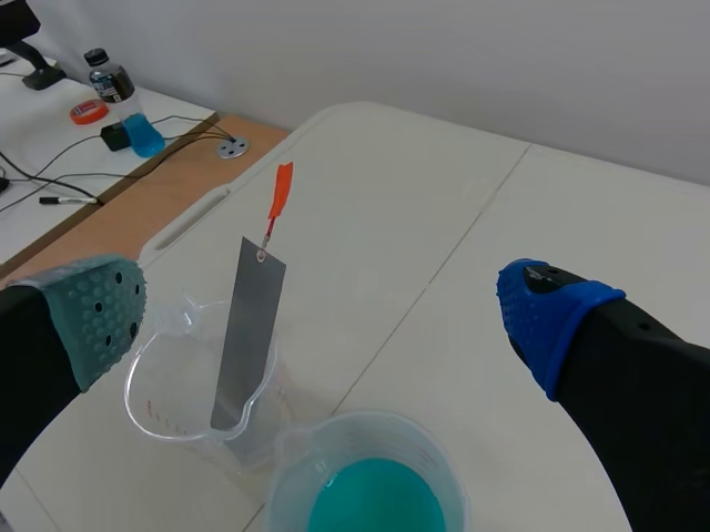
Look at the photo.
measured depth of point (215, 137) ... 992mm.
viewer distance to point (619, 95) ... 524mm.
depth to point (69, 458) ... 323mm.
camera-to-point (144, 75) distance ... 1177mm.
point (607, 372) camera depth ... 80mm.
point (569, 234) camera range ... 392mm.
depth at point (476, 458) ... 285mm.
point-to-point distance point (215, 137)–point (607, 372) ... 1035mm.
